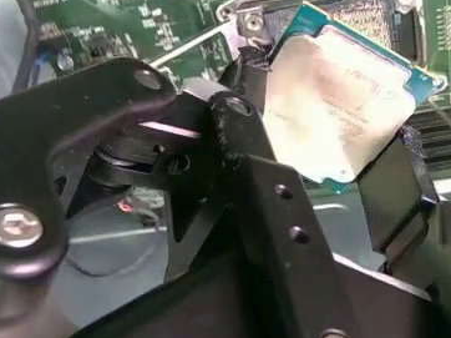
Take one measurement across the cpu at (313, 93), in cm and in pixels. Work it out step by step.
Physical size ≈ 4.2 cm
Edge pixels: (268, 67), (391, 138)
Size in the image = √((391 - 268)² + (138 - 67)²) = 142 px
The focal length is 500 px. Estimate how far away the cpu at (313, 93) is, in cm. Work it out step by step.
Depth = focal length · physical size / size in the image = 500 · 4.2 / 142 = 14.8 cm
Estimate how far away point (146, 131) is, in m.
0.097
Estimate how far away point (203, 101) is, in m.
0.116
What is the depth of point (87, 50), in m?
0.245
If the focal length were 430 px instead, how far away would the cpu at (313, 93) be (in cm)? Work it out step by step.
Depth = focal length · physical size / size in the image = 430 · 4.2 / 142 = 12.7 cm
